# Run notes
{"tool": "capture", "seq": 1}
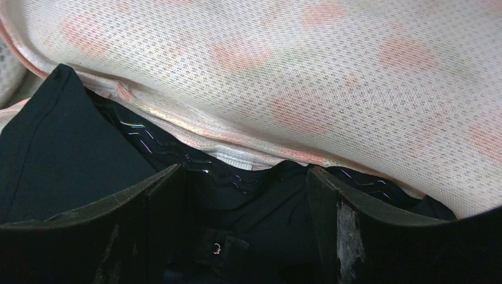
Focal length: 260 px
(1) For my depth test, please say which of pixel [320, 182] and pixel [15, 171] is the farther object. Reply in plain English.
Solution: That's pixel [15, 171].
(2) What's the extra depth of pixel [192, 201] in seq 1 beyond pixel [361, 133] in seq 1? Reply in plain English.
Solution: Pixel [192, 201] in seq 1 is 2.3 cm farther back.
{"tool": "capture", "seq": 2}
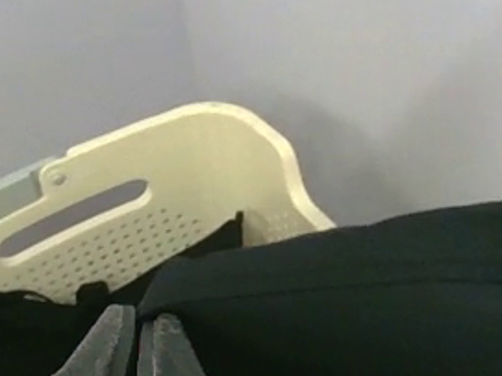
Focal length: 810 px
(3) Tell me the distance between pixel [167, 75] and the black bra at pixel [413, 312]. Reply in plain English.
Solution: approx 55.5 cm
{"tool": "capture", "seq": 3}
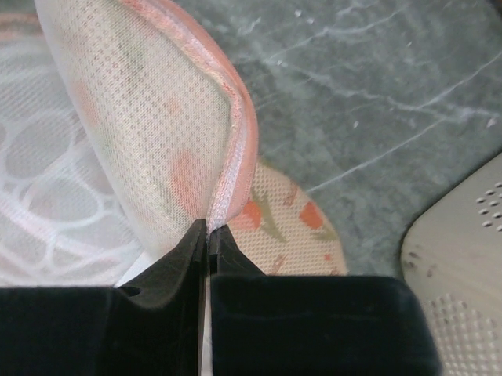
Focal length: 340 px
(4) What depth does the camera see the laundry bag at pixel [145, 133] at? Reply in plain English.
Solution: About 14.3 cm from the camera.
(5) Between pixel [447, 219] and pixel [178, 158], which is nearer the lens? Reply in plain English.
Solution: That's pixel [178, 158].
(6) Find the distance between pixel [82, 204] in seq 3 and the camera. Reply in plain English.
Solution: It's roughly 20.4 cm from the lens.
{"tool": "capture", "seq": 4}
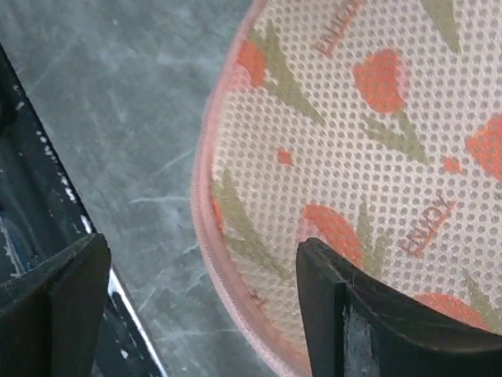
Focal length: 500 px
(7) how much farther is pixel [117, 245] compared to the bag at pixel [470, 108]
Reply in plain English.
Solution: Depth difference is 10.8 cm.
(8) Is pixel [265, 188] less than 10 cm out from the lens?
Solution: no
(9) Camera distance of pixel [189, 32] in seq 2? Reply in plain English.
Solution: Pixel [189, 32] in seq 2 sits about 68.6 cm away.
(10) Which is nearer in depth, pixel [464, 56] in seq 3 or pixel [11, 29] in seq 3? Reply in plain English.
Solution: It's pixel [11, 29] in seq 3.
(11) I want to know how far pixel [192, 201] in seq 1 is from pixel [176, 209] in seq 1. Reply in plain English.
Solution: Roughly 0.9 cm in a straight line.
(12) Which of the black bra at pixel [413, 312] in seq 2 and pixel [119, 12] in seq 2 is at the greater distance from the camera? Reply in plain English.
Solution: My answer is pixel [119, 12] in seq 2.
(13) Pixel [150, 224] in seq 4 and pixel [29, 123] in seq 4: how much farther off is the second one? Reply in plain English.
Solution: Pixel [29, 123] in seq 4 is farther by 4.6 cm.
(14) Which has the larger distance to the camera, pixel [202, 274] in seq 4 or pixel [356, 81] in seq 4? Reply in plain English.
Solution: That would be pixel [202, 274] in seq 4.
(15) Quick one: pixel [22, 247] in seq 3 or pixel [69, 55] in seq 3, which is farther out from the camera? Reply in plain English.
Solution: I'd go with pixel [22, 247] in seq 3.
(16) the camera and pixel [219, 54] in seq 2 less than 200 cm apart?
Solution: yes
